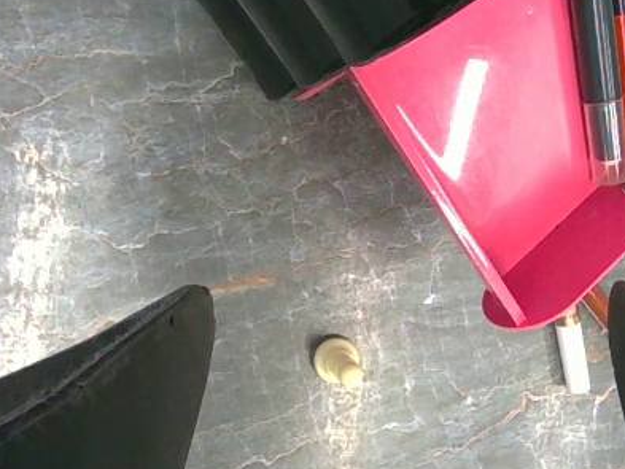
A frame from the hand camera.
Operator: Tell me the distance from the viewpoint to the spot at x=562, y=294.
Robot: ~25.9 centimeters.
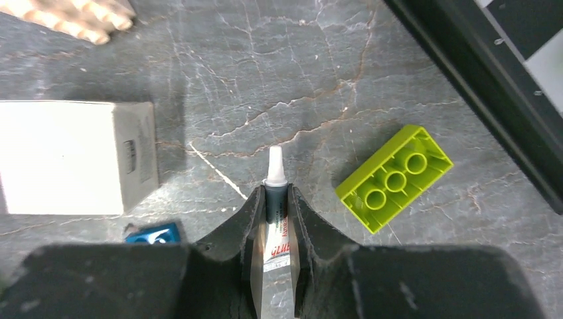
Operator: Tell me the distance from the viewpoint to the spot at x=267, y=278.
Robot: ~20.5 centimeters.
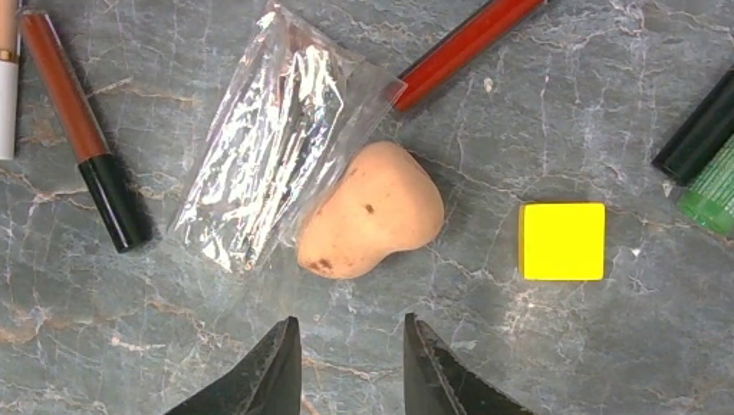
Operator: Tell me the distance from the viewpoint to the spot at x=167, y=124.
Robot: ~25.1 centimeters.
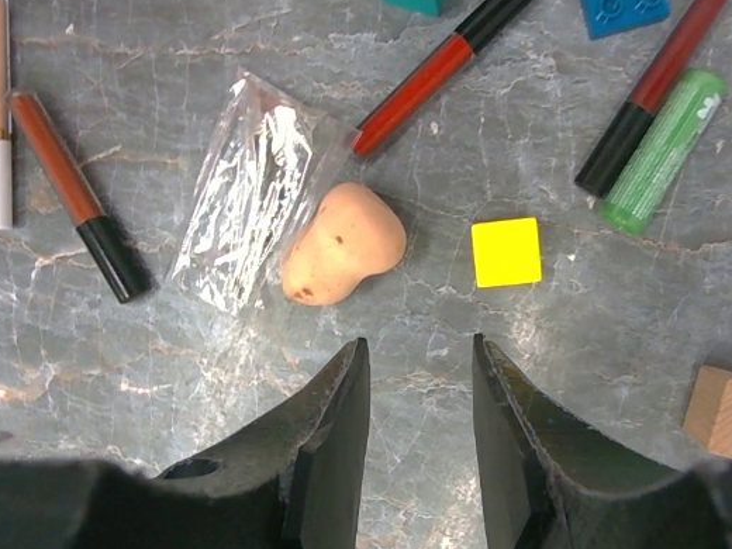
Operator: Tell me the distance from the viewpoint to the spot at x=466, y=20.
Robot: ~24.6 centimeters.
